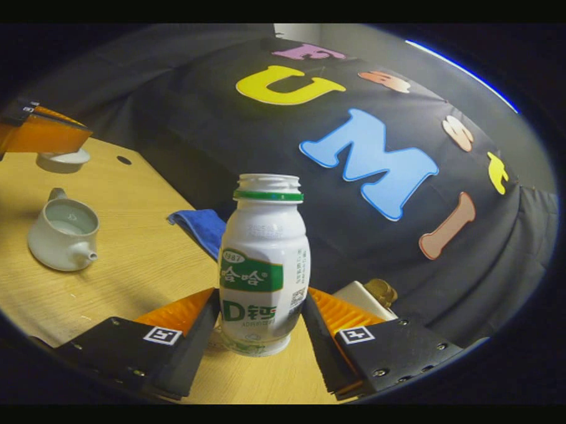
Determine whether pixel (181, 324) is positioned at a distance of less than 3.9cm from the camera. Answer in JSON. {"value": false}
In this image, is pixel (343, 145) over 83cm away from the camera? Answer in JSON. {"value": false}
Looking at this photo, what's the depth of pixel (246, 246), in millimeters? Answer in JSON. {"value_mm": 104}
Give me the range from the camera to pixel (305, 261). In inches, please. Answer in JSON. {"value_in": 4.7}
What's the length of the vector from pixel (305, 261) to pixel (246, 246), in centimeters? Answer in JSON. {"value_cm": 3.8}
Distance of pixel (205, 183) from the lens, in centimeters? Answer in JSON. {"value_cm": 59.3}
